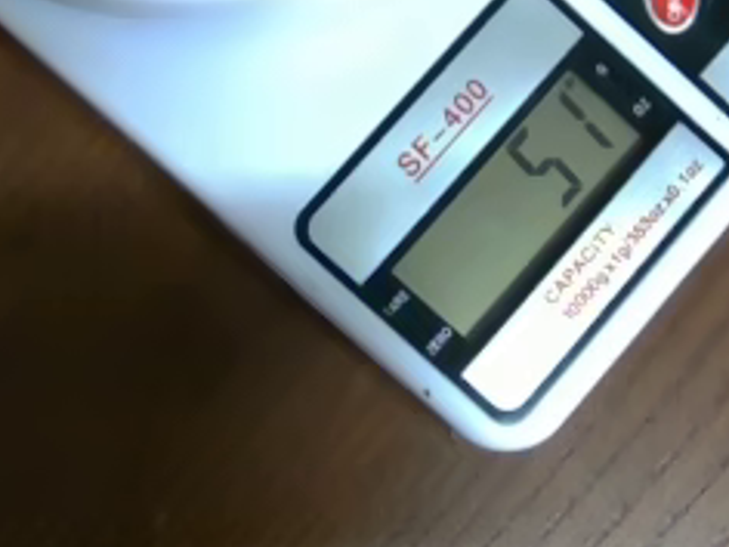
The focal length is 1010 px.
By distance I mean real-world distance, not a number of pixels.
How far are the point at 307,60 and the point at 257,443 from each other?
0.07 m

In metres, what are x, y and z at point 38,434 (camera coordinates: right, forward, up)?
(-0.061, 0.184, -0.030)

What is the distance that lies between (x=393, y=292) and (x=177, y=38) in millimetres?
61

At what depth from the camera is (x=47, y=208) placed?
19.1 cm

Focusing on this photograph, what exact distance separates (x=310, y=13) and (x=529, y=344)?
2.80 inches

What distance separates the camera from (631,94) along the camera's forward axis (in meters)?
0.19

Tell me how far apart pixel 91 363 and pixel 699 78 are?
0.13 metres

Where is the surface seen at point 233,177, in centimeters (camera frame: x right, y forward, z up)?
(-2.3, 17.7, 1.7)

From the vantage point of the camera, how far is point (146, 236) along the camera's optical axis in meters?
0.19

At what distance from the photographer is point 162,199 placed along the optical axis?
192mm

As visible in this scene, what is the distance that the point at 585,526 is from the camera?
0.19m

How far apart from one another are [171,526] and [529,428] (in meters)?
0.07

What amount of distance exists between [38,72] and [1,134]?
0.01 meters

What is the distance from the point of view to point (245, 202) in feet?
0.58

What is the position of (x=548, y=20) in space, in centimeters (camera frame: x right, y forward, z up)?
(3.4, 18.6, 4.7)

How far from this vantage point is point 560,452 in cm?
18.8

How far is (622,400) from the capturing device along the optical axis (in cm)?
19.0

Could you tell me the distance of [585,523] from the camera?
18.6 cm
